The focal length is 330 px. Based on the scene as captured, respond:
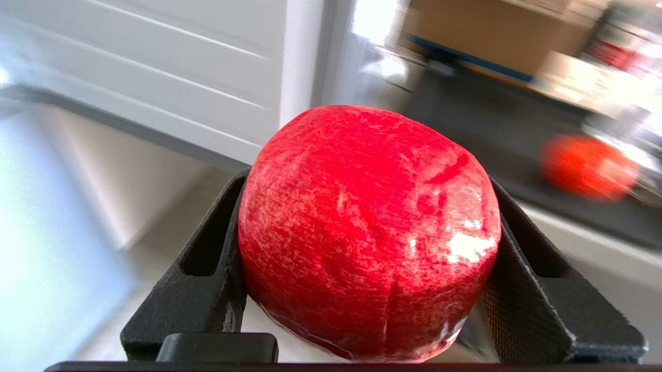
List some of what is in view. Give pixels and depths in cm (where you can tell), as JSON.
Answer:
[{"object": "red apple", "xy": [370, 232]}, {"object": "orange-red tomato", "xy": [590, 165], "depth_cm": 39.8}, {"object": "open fridge door", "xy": [154, 77]}, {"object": "dark desk", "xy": [476, 134]}]

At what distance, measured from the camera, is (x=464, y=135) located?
1.642 feet

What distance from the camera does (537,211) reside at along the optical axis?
0.406 meters

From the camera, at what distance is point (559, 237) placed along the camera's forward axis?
1.305ft
